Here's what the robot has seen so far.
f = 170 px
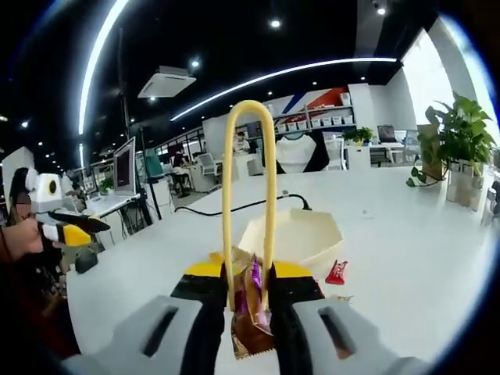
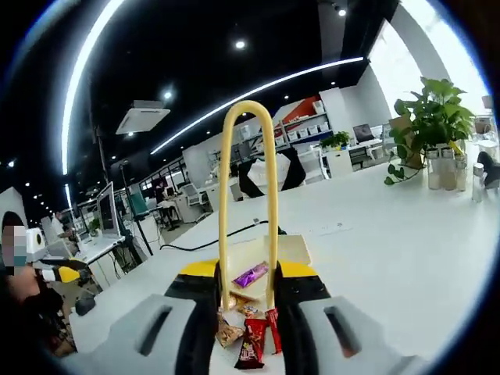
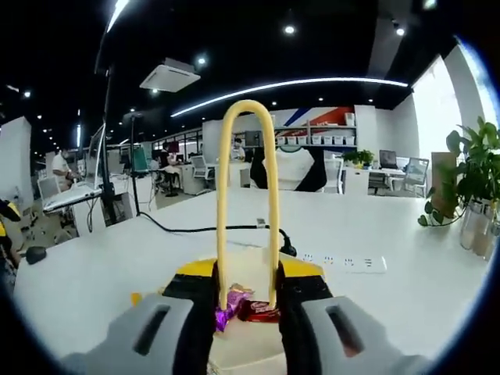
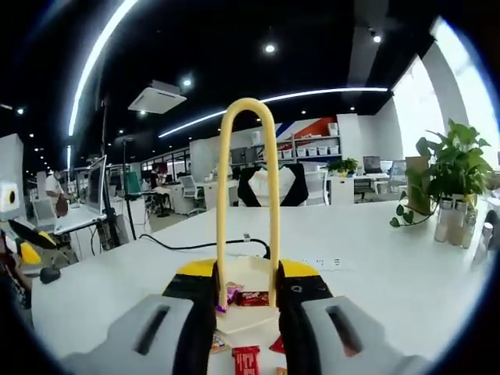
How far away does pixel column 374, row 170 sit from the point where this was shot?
Roughly 2.26 m.
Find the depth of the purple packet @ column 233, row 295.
Roughly 0.24 m.
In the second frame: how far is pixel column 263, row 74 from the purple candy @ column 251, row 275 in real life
Roughly 3.83 m.
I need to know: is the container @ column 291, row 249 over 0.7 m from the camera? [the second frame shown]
No.
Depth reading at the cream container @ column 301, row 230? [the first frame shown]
Roughly 0.35 m.
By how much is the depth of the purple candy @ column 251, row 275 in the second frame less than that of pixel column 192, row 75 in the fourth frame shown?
2.15 m.
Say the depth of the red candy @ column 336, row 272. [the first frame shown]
Roughly 0.20 m.
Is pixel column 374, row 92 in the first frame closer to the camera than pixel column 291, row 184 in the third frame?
No.
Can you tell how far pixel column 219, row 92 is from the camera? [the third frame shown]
Roughly 3.86 m.
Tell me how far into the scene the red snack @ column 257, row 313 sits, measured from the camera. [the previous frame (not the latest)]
Roughly 0.15 m.
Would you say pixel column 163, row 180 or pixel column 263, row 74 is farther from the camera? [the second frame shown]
Pixel column 163, row 180.
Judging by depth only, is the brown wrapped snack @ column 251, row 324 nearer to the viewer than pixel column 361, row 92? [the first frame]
Yes.
